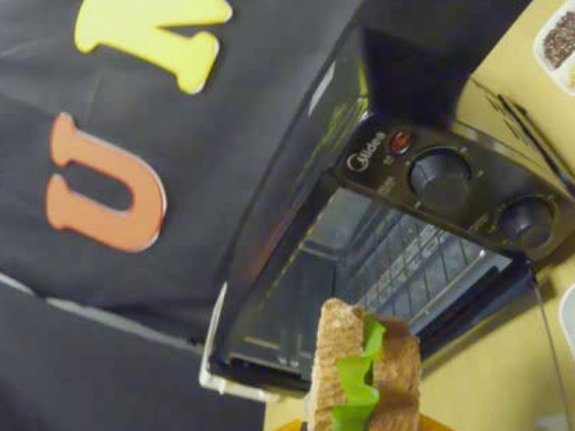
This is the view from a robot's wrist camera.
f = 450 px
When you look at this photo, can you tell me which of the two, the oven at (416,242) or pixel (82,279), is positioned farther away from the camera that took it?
pixel (82,279)
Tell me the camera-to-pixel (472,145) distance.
23.1 centimetres
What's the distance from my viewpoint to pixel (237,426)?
92.8 centimetres
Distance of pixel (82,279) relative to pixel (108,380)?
35.3 centimetres
